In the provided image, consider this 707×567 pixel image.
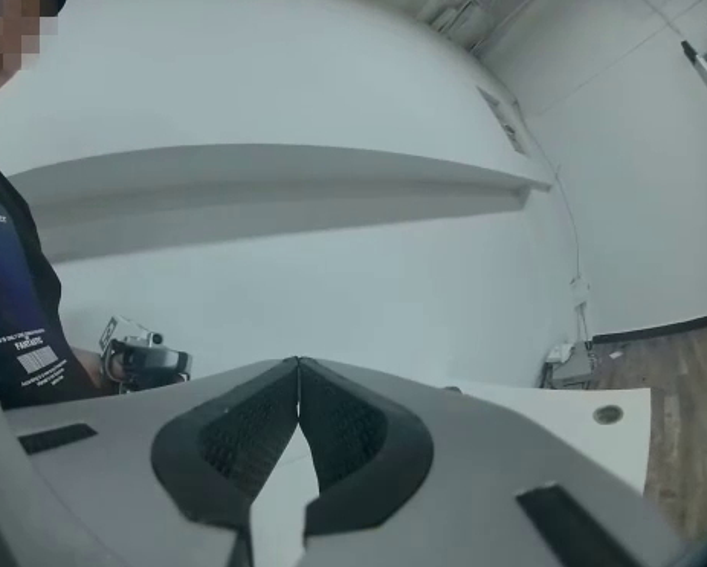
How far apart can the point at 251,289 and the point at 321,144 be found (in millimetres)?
422

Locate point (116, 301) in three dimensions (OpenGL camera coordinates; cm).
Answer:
(-50.4, -6.2, -33.9)

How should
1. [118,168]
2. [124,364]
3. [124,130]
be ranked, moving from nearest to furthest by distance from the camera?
[124,364] < [124,130] < [118,168]

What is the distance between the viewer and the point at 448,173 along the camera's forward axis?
3.165ft

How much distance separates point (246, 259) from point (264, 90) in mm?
463

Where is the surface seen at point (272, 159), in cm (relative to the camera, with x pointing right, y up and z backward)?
(-20.3, 32.4, -51.7)

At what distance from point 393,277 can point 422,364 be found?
1.051 feet

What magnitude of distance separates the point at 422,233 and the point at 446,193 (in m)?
0.338

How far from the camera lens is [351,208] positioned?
751 mm

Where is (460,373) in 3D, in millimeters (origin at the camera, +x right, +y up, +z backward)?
(433, -362, -906)

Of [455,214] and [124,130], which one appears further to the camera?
[455,214]

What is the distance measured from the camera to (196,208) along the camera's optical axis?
18.33 inches

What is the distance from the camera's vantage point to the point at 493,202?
1.334 m

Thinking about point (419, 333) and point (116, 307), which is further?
point (419, 333)

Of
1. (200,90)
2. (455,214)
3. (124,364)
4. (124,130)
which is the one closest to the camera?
(124,364)

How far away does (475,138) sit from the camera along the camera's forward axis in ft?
3.453

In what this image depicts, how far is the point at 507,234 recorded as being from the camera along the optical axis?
52.79 inches

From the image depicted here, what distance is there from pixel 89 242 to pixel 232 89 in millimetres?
527

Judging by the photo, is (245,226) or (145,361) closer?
(145,361)

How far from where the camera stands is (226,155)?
17.03 inches

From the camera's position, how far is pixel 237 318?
502 millimetres

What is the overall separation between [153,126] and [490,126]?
180.8 centimetres

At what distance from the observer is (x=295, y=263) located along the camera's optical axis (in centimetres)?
61.2
